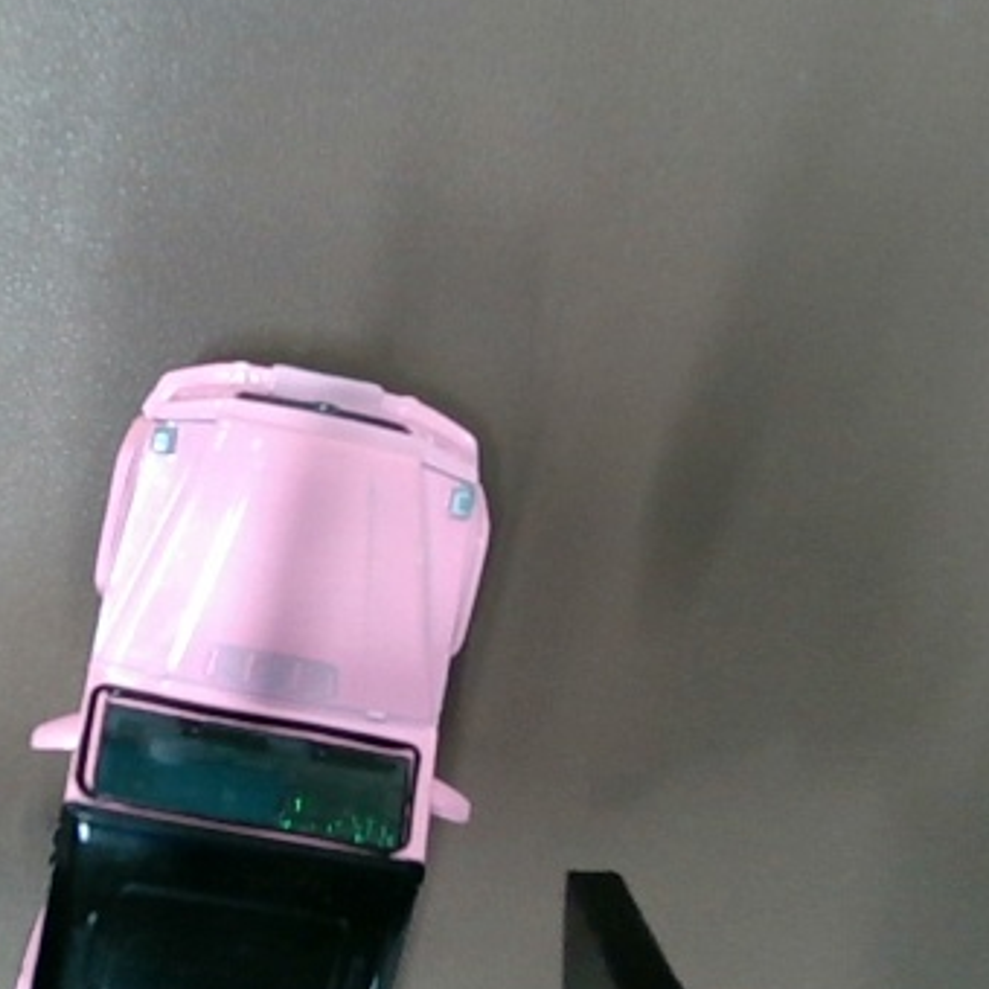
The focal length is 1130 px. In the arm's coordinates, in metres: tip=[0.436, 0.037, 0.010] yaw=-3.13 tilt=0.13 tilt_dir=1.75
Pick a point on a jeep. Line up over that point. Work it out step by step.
Jeep: pixel (283, 615)
Where the gripper would land: (258, 904)
Gap right in the image ≈ 0.006 m
Gap up in the image ≈ 0.048 m
Image right, in the arm's axes = (cos(yaw), sin(yaw)) = (cos(-3.13), sin(-3.13)) = (-1.000, -0.012)
Image up, in the arm's axes = (-sin(yaw), cos(yaw)) = (0.012, -1.000)
Move = gap right × image right + gap up × image up = 0.006 × (-1.000, -0.012) + 0.048 × (0.012, -1.000) = (-0.005, -0.048) m
New position = tip + move = (0.436, 0.037) + (-0.005, -0.048) = (0.431, -0.011) m
Distance to move = √((-0.005)² + (-0.048)²) = 0.048 m
Lined up before the move (within 0.02 m)? 0.048 ≥ 0.02, so no
